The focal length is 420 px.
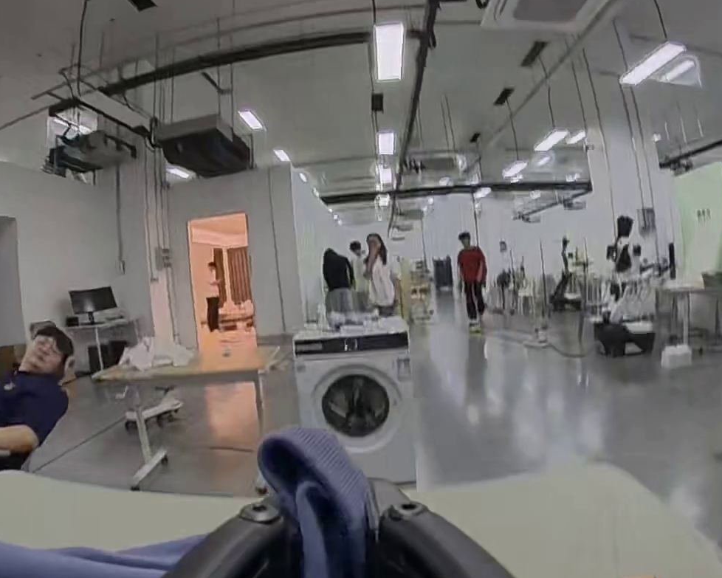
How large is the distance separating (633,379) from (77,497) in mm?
4123

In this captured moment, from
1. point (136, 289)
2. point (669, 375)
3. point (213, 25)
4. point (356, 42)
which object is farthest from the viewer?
point (136, 289)

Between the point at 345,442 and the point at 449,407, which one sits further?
the point at 449,407

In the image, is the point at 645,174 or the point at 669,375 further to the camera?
the point at 645,174

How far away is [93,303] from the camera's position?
546.5 cm

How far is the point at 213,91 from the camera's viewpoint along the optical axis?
795.8 centimetres

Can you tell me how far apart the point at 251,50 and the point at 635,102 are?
6214mm

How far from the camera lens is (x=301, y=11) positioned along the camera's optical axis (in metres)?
5.551

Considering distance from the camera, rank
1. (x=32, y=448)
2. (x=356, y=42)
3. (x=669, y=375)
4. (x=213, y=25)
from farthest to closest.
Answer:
(x=213, y=25), (x=356, y=42), (x=669, y=375), (x=32, y=448)

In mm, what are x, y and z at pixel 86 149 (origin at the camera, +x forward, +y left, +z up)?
(5193, 4088, 2141)

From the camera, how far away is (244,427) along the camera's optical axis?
3152 millimetres

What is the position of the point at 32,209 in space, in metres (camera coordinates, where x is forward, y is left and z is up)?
(4.678, 4.633, 1.183)

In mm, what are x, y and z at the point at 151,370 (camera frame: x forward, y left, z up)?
(2060, 1132, -440)

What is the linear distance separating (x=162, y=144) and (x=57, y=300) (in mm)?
2804

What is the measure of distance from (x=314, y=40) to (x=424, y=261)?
5093 mm

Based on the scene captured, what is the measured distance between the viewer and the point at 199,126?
549.0cm

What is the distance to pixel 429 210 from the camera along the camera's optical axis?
334.53 inches

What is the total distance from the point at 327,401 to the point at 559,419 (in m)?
1.760

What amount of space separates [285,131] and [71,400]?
722.6cm

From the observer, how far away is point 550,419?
2.756 m

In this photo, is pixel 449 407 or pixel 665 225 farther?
pixel 665 225

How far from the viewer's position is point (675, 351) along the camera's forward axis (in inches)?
133.58

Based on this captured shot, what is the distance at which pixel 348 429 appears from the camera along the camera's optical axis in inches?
85.69
